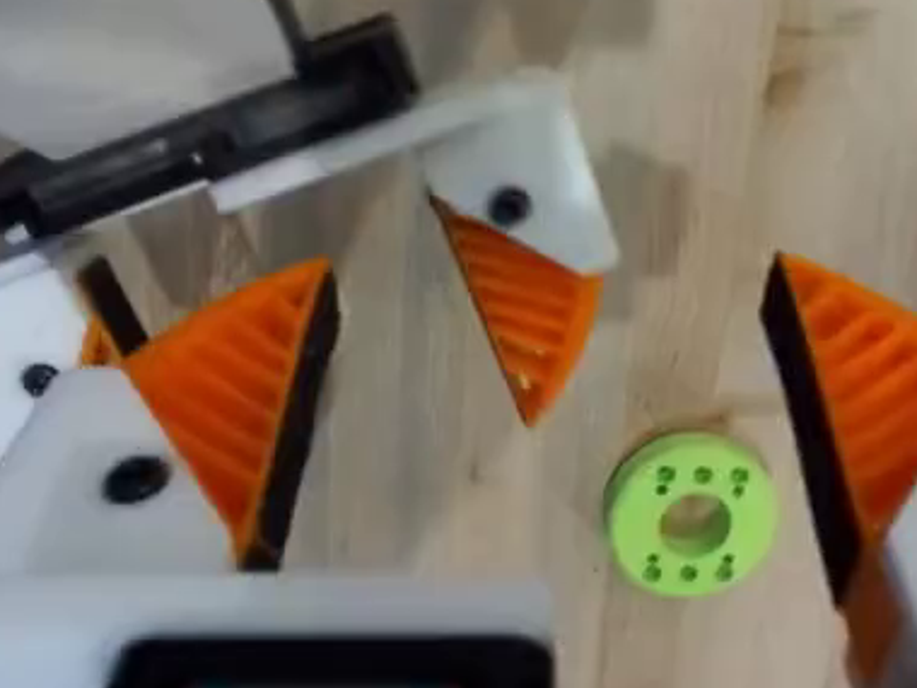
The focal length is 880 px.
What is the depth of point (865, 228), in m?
0.44
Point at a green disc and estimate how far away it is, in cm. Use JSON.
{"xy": [688, 491], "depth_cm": 44.3}
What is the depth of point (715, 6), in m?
0.40
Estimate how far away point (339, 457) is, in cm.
43.7
